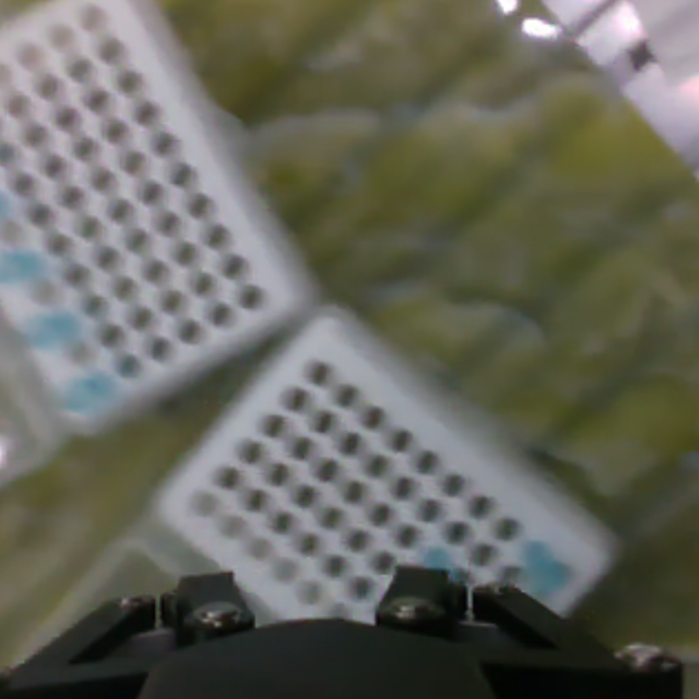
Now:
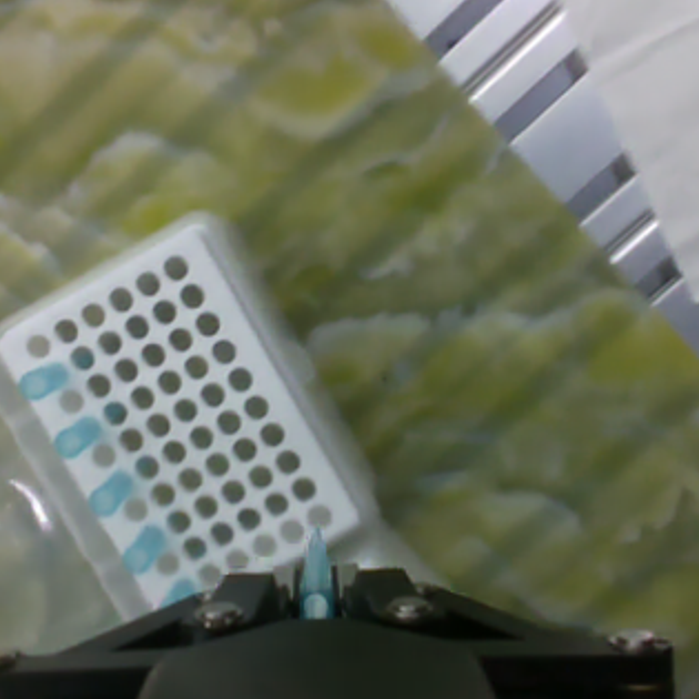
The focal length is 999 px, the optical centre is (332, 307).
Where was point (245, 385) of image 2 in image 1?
[168, 151]
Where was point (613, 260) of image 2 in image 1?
[579, 42]
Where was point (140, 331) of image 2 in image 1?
[49, 90]
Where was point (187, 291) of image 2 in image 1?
[101, 43]
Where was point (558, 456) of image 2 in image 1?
[519, 261]
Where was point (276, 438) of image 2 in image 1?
[204, 211]
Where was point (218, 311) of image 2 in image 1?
[136, 64]
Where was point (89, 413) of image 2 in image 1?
out of view
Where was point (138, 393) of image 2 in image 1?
[48, 161]
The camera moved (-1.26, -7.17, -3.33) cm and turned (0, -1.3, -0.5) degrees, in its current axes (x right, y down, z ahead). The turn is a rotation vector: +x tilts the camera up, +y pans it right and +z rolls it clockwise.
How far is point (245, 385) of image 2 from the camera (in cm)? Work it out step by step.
Match in image 1: (168, 151)
Lens distortion: small
Without the rotation = (168, 151) rotated by (0, 1.3, 0.5) degrees = (193, 150)
Parallax in y = 150 - 385 = -235 px
Pixels from centre = 150 - 307 = -157 px
Depth = (focal length × move down - pixels from centre × move ahead) / parallax = (999 × (-7.17) - (-157) × (-3.33)) / (-235) = (-7162.83 - 522.81) / (-235) = -7685.64 / (-235) = 32.7 cm
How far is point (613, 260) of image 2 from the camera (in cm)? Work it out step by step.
Match in image 1: (579, 42)
Lens distortion: small
Without the rotation = (579, 42) rotated by (0, 1.3, 0.5) degrees = (606, 43)
Parallax in y = 43 - 260 = -217 px
Pixels from centre = 43 - 307 = -264 px
Depth = (focal length × move down - pixels from centre × move ahead) / parallax = (999 × (-7.17) - (-264) × (-3.33)) / (-217) = (-7162.83 - 879.12) / (-217) = -8041.95 / (-217) = 37.1 cm
